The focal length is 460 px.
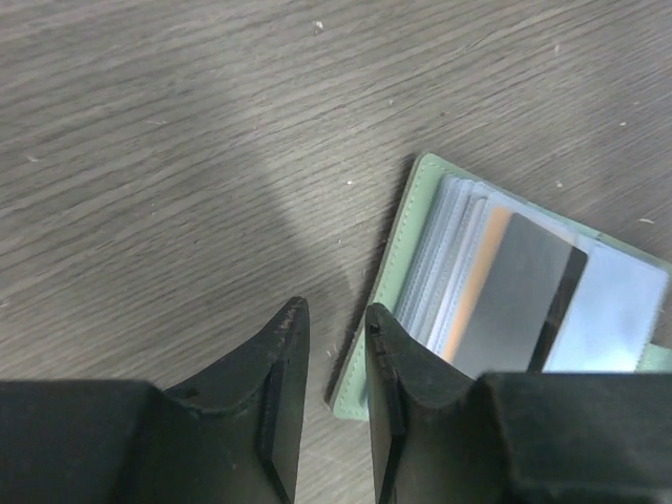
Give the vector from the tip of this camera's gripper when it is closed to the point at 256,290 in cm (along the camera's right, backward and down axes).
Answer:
(-2.7, -0.7, -0.6)

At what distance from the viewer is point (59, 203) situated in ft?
0.434

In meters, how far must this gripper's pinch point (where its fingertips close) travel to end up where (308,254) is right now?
0.023

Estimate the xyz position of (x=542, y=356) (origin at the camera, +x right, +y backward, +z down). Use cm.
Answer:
(8.8, -19.1, 4.5)

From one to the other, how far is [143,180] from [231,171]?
0.088ft

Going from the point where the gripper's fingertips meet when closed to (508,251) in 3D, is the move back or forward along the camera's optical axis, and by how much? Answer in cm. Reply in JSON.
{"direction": "forward", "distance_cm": 2.3}

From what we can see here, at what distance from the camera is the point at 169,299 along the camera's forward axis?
147 mm

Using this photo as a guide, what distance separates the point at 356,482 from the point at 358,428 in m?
0.024

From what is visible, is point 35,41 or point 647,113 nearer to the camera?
point 35,41

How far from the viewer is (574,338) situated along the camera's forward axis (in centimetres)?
19.7

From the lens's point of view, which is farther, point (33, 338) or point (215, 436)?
point (33, 338)

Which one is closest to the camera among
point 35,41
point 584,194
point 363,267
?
point 35,41

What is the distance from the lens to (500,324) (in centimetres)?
17.9

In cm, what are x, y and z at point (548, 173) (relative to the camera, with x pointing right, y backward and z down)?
(9.1, -19.3, -3.4)

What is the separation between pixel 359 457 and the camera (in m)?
0.182

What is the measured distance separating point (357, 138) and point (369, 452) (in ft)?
0.407

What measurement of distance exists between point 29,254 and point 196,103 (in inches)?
2.60

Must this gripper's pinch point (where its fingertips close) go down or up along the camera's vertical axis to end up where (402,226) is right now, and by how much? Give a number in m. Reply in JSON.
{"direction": "up", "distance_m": 0.028}

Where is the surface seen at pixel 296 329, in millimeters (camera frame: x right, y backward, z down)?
(-10, -113, 19)

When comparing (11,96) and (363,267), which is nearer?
(11,96)

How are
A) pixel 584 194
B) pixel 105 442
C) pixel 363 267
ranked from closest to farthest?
pixel 105 442 → pixel 363 267 → pixel 584 194

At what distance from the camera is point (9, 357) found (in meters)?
0.134

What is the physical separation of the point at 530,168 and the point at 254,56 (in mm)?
120

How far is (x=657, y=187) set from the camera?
0.714ft

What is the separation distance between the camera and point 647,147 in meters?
0.211

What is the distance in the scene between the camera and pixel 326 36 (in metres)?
0.151

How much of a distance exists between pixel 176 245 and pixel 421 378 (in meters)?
0.095
